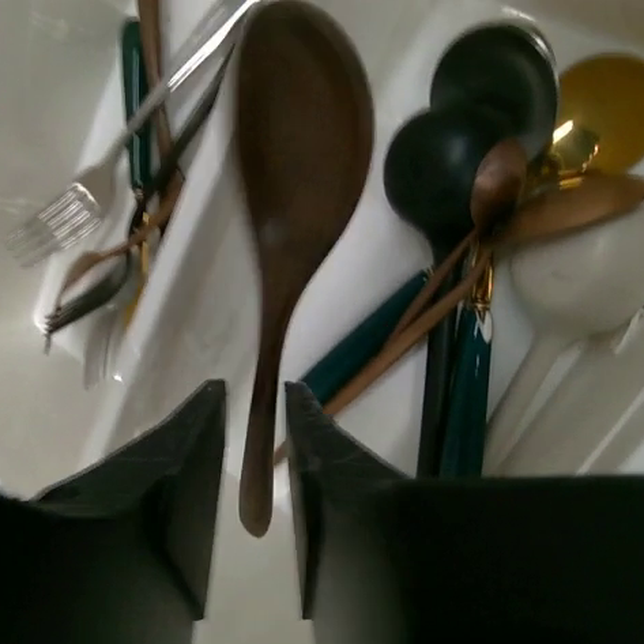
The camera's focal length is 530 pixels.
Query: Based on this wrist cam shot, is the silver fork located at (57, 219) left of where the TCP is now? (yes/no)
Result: Yes.
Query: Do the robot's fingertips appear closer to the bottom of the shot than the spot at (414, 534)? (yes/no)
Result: No.
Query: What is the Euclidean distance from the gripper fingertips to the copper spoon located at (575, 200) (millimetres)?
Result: Approximately 113mm.
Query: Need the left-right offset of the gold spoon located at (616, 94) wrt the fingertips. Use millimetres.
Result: Right by 124mm.
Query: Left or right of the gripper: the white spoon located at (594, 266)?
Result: Right.
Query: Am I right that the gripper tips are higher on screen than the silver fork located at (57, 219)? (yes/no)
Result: No.
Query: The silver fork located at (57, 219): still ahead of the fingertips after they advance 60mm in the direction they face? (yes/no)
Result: Yes.
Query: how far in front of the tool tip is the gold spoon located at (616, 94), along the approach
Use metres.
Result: Approximately 0.095m.
